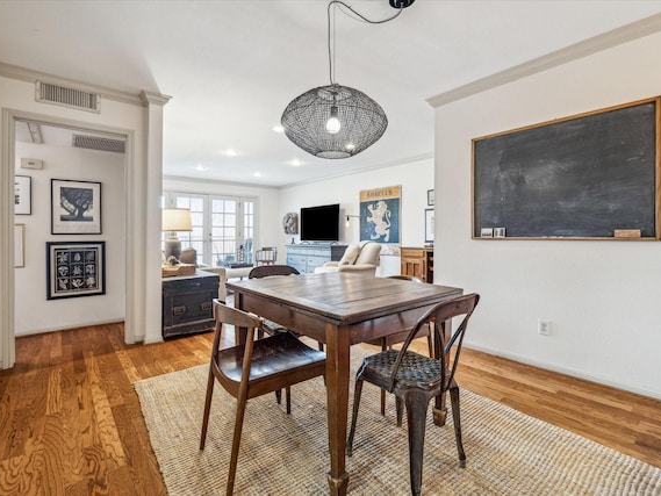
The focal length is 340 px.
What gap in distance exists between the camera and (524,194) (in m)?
2.79

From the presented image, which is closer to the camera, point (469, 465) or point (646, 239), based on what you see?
point (469, 465)

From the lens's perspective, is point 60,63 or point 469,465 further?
point 60,63

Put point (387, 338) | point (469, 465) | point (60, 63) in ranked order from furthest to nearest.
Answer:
point (60, 63)
point (387, 338)
point (469, 465)

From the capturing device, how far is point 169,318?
3.41 m

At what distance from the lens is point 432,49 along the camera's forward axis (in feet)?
8.11

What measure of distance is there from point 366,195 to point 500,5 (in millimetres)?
4758

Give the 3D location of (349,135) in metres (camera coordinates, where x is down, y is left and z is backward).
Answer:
(-0.69, -0.11, -2.06)

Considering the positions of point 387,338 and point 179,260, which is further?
point 179,260

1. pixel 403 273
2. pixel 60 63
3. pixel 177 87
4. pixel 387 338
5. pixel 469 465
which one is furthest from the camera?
pixel 403 273

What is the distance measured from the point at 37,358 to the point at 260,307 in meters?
2.48

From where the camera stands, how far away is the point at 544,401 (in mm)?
2204

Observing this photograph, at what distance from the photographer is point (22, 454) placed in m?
1.60

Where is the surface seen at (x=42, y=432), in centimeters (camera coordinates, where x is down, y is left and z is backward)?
(100, 156, -178)

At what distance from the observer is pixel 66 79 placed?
112 inches

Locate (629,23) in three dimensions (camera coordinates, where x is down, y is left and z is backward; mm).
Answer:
(-1448, -1926, -2203)

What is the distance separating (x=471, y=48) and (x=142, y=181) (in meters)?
3.07

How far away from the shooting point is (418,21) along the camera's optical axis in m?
2.15

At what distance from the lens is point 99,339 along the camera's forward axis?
11.2ft

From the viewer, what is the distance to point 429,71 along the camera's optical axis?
9.21ft

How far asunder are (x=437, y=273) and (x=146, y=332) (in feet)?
9.62

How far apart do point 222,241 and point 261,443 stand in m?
7.05

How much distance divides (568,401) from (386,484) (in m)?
1.52
